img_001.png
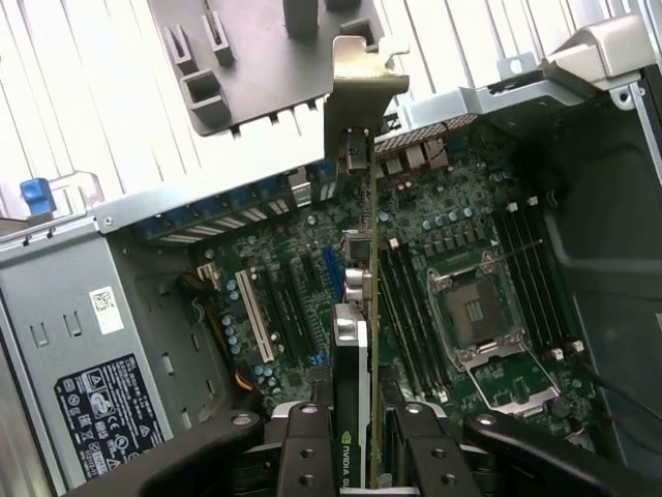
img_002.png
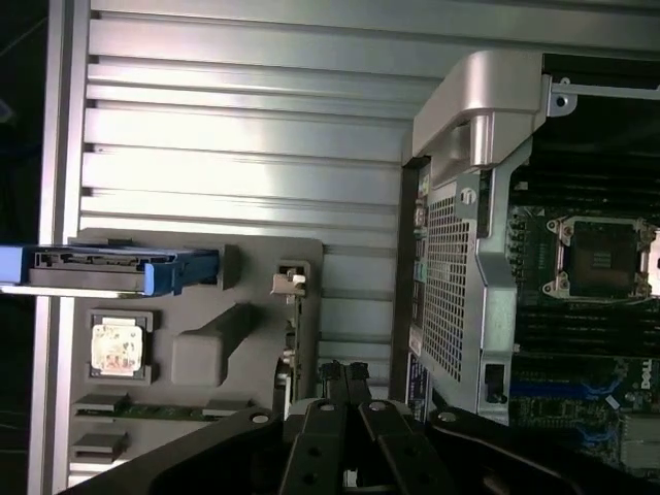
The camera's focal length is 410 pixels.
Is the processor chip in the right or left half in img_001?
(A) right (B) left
A
